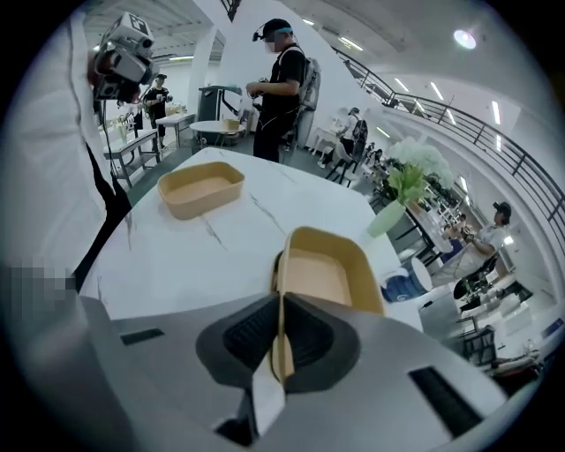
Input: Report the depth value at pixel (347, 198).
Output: Close to 47.3 cm.
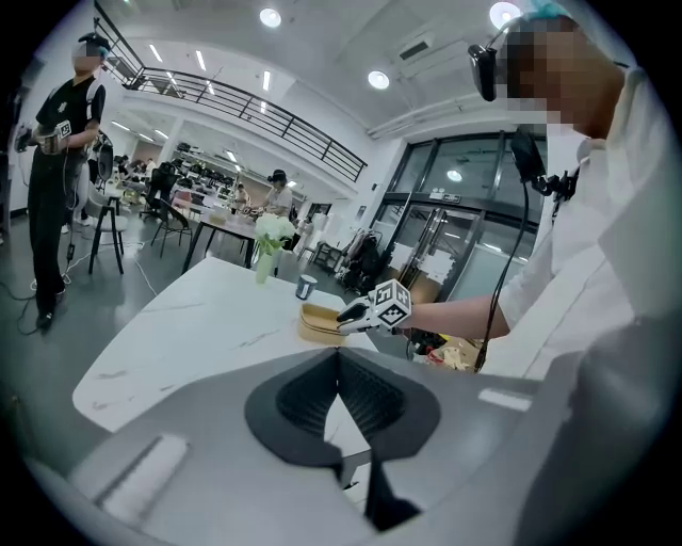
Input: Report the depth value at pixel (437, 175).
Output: Close to 293.6 cm.
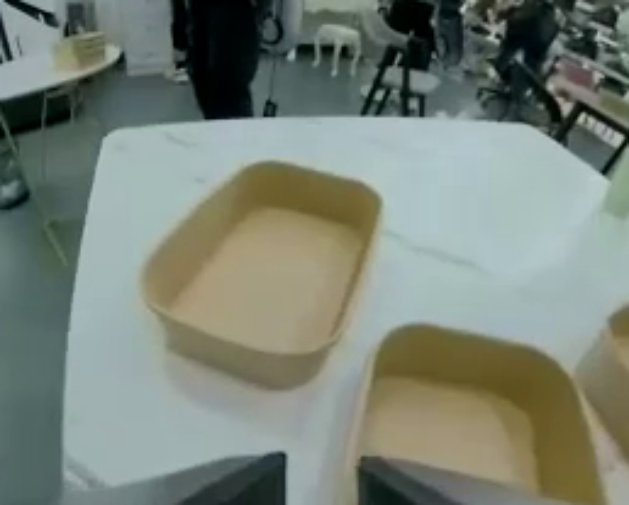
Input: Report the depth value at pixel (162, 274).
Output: Close to 20.4 cm.
